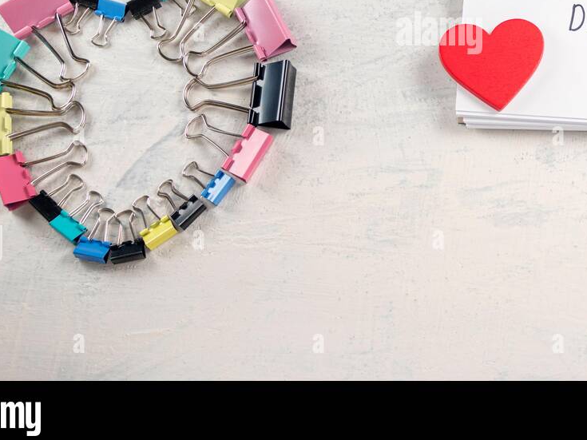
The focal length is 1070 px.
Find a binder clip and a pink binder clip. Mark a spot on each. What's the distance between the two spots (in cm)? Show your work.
Binder clip: at (1, 65), depth ≈ 58.0 cm
Pink binder clip: at (253, 28), depth ≈ 58.4 cm
Gap in the image plane ≈ 13.7 cm
Depth gap = 58.4 − 58.0 = 0.4 cm
Straight-line distance = √(gap in the image plane² + depth gap²) = √(13.7² + 0.4²) = 13.7 cm
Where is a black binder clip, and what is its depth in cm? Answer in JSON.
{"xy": [262, 95], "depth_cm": 56.9}
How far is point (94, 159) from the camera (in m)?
0.575
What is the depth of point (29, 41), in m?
0.593
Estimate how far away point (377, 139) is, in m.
0.574
